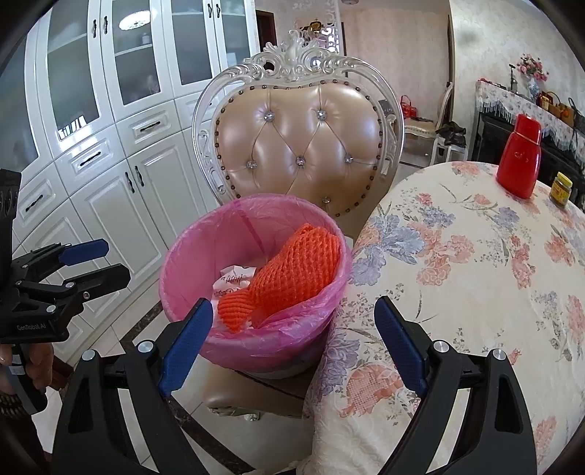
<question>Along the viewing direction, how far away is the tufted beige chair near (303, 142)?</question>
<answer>The tufted beige chair near (303, 142) sits about 502mm away.</answer>
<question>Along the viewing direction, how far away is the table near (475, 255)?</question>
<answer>The table near (475, 255) sits about 269mm away.</answer>
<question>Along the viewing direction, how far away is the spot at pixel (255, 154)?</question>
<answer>The spot at pixel (255, 154) sits about 526mm away.</answer>
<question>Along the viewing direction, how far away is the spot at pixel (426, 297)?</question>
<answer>The spot at pixel (426, 297) sits about 234mm away.</answer>
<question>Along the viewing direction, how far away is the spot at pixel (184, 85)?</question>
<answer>The spot at pixel (184, 85) sits about 990mm away.</answer>
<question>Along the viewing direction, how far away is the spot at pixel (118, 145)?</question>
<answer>The spot at pixel (118, 145) sits about 823mm away.</answer>
